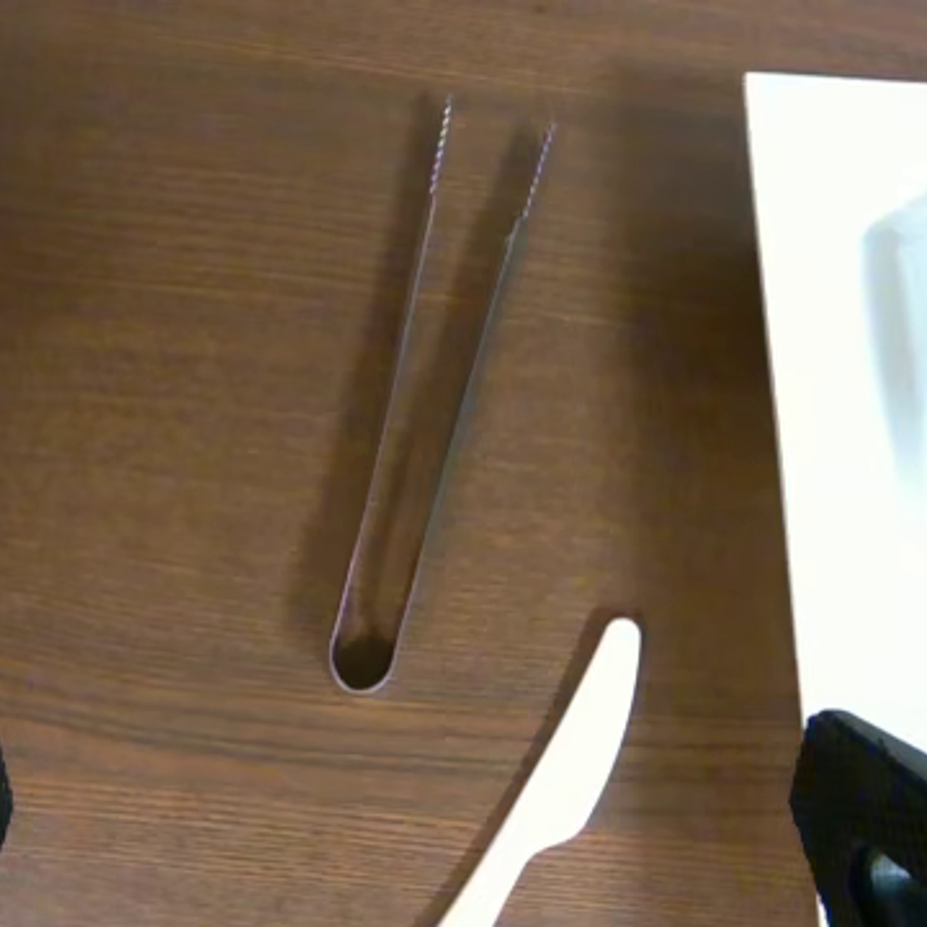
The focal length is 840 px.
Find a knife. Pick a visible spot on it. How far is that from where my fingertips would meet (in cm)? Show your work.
Where the fingertips would meet: at (399, 761), depth: about 9.5 cm
Knife: at (560, 784), depth: about 27.3 cm
Forward = object depth - fingertip depth = 27.3 - 9.5 = 17.8 cm
Right of the fingertips: about 5.1 cm
Down from the fingertips: about 7.1 cm
Straight-line distance = sqrt(forward^2 + right^2 + down^2) = sqrt(17.8^2 + 5.1^2 + 7.1^2) = 19.8 cm
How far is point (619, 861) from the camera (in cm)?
27.0
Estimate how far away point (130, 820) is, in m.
0.27
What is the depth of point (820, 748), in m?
0.09
